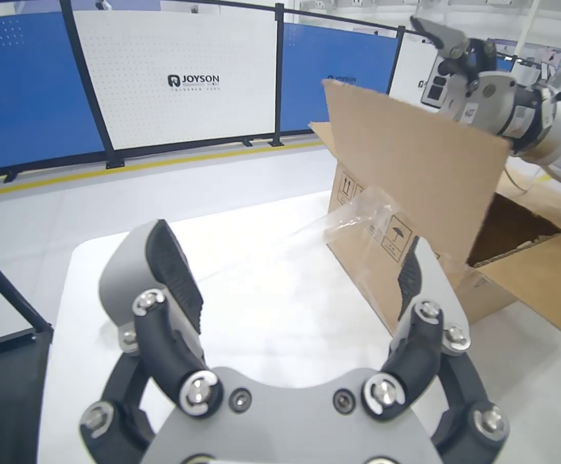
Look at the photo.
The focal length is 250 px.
A straight line from the surface at (457, 165) to the surface at (81, 202) would be 208cm long.
Of the surface at (424, 195) and the surface at (457, 165), the one sitting further away is the surface at (424, 195).
The surface at (103, 115) is at a depth of 186cm.
The estimated depth of the surface at (81, 202) from the camera is 164cm.
The vector from the surface at (103, 115) to the surface at (424, 195) has a length of 238cm.
The photo places the surface at (161, 110) at a depth of 200cm.
